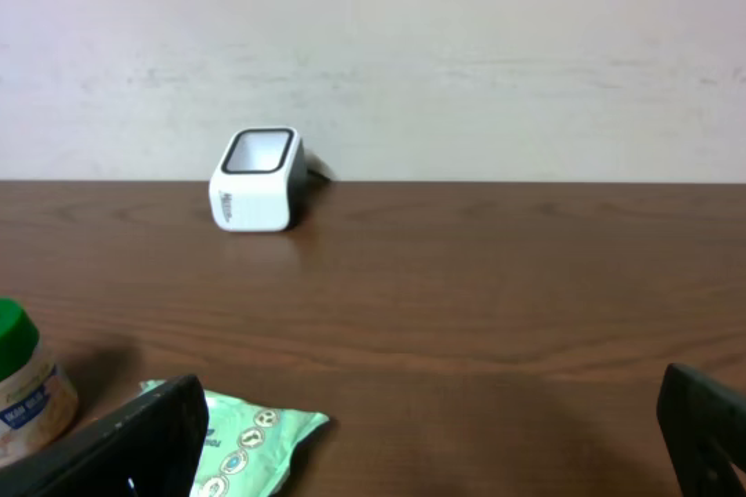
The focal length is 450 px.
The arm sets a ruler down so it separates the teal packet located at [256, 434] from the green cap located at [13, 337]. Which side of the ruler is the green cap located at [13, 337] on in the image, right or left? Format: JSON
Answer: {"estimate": "left"}
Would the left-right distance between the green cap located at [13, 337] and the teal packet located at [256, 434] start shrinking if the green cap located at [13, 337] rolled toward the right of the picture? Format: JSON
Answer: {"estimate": "yes"}
